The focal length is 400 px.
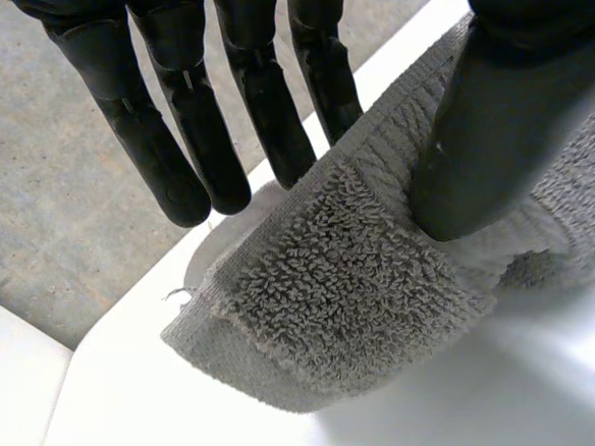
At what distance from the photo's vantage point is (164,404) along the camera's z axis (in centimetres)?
31.9

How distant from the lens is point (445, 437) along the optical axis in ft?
0.545

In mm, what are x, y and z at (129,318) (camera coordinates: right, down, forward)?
(-223, 127, 533)

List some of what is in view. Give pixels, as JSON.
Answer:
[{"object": "towel", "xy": [332, 272]}]

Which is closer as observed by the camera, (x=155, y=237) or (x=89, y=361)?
(x=89, y=361)

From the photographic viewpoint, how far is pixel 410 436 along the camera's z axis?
17.6 cm

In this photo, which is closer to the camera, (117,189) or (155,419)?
(155,419)

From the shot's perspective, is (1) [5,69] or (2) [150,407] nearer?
(2) [150,407]

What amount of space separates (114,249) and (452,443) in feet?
1.883

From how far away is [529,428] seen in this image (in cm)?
14.9

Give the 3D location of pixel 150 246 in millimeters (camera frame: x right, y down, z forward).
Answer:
(-233, 38, 635)

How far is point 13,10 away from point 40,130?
14.9cm

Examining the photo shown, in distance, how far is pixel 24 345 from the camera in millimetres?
540

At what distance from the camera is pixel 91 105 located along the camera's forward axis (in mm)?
564

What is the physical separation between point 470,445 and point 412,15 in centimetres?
71.1

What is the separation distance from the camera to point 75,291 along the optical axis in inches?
24.12

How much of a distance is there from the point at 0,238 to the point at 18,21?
0.291 m

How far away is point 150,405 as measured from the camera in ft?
1.090
